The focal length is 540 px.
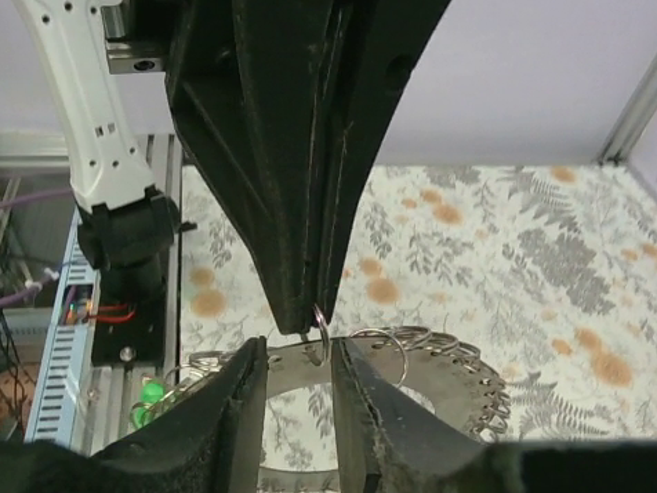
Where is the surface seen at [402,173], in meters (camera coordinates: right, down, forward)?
(0.107, -0.106, 0.803)

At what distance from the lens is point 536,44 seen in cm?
79.6

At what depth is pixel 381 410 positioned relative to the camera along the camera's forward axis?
0.091m

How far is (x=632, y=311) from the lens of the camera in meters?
0.665

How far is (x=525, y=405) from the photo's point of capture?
0.547 metres

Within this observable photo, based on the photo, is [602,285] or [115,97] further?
[602,285]

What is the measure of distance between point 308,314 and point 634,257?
710 millimetres

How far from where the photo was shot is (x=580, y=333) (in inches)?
24.69

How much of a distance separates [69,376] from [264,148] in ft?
1.526

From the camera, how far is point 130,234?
47.9 centimetres

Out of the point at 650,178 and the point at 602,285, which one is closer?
the point at 602,285

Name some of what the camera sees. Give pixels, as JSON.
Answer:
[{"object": "green-tagged key", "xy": [151, 397]}]

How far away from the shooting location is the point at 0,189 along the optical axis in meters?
0.738

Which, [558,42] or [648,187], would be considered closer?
[558,42]

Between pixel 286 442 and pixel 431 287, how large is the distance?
0.263 m

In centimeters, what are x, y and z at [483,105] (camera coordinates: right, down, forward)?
(23.7, -21.5, 85.4)

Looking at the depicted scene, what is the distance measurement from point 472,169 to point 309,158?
0.742m

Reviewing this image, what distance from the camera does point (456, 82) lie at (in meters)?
0.817
